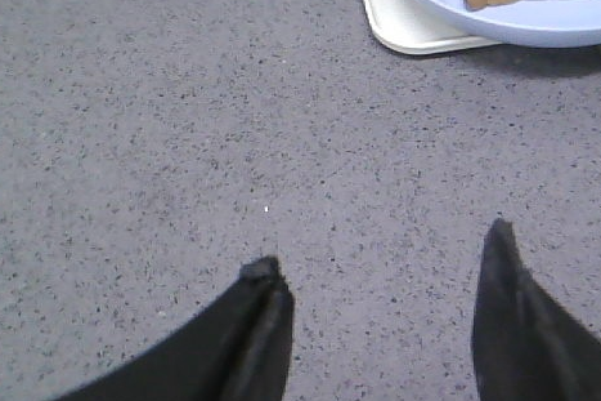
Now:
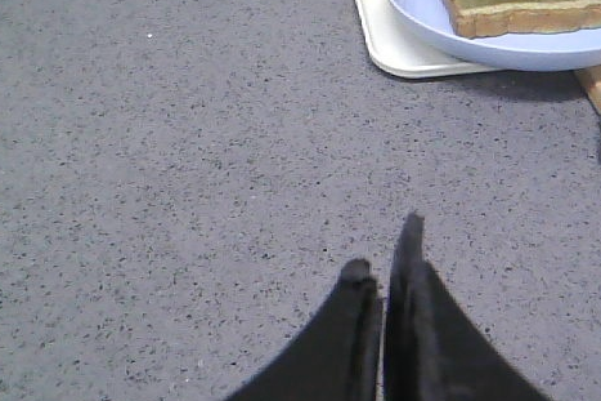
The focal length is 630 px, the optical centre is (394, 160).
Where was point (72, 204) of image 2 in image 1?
[62, 215]
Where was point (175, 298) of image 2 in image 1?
[177, 319]
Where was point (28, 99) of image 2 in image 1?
[6, 93]
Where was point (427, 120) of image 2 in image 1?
[437, 104]
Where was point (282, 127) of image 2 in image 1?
[280, 116]
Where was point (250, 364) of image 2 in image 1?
hidden
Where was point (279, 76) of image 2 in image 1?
[275, 57]
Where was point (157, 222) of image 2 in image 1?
[153, 233]
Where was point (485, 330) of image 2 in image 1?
hidden
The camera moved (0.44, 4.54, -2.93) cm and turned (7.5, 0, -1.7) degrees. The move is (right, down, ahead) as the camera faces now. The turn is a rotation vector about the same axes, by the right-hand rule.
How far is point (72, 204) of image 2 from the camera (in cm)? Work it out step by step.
In image 1: (62, 215)
Lens distortion: small
Without the rotation = (62, 215) rotated by (-7.5, 0, 1.7) degrees = (53, 289)
Shift in y = 289 - 204 = 85 px
Pixels from centre = 289 - 160 = 129 px
Depth = (focal length * move down - pixels from centre * move ahead) / shift = (630 * 4.54 - 129 * (-2.93)) / 85 = (2860.2 - (-377.97)) / 85 = 3238.17 / 85 = 38.1 cm
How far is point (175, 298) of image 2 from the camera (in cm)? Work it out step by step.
In image 1: (177, 319)
Lens distortion: small
Without the rotation = (177, 319) rotated by (-7.5, 0, 1.7) degrees = (162, 403)
Shift in y = 403 - 298 = 105 px
Pixels from centre = 403 - 160 = 243 px
Depth = (focal length * move down - pixels from centre * move ahead) / shift = (630 * 4.54 - 243 * (-2.93)) / 105 = (2860.2 - (-711.99)) / 105 = 3572.19 / 105 = 34.0 cm
